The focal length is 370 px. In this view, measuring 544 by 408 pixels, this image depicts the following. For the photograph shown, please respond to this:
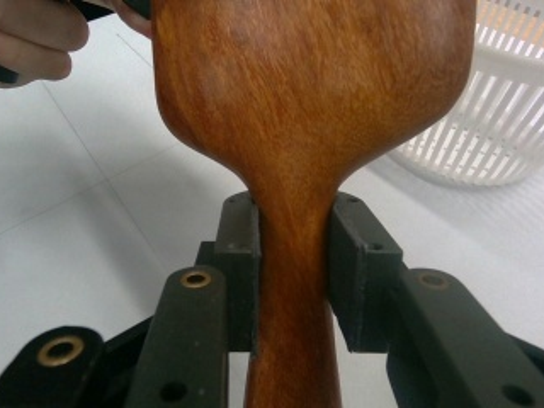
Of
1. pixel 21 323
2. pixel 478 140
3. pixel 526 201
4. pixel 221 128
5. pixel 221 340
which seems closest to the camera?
pixel 221 340

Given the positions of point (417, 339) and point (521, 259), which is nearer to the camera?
point (417, 339)

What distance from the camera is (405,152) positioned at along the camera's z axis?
0.261 m

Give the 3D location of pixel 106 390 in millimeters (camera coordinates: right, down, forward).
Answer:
(-27, 30, 59)

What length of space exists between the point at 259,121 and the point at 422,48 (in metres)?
0.039

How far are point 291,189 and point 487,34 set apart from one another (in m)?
0.274

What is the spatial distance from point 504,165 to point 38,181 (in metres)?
0.317

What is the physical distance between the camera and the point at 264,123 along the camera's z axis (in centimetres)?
8.2

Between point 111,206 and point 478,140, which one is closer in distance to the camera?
point 478,140

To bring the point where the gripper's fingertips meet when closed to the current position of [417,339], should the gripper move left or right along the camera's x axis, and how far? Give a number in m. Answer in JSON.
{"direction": "right", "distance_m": 0.020}

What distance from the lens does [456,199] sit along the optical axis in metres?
0.249

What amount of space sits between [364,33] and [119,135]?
0.852ft

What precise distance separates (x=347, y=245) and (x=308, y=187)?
16 mm

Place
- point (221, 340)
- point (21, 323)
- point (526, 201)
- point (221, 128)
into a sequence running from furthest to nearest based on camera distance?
point (526, 201) → point (21, 323) → point (221, 128) → point (221, 340)

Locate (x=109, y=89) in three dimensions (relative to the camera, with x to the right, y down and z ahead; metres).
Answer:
(-0.150, -0.106, 0.334)

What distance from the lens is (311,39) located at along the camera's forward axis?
7.9 cm

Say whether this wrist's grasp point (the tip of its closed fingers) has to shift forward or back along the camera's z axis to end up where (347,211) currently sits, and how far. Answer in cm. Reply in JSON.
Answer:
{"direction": "back", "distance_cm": 2.3}

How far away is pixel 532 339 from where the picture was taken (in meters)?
0.193

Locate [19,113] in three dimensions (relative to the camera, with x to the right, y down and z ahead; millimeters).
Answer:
(-223, -80, 314)

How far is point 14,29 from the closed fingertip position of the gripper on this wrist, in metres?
0.137

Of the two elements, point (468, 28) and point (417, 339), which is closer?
point (417, 339)

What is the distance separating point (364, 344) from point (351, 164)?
1.60 inches

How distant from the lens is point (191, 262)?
22.2 centimetres

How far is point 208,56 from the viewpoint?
0.080 metres

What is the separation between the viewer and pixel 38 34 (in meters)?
0.150

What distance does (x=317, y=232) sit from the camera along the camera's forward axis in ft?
0.293

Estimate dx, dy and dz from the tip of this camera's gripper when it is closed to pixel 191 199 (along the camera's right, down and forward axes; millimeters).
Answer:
(-60, -9, 140)
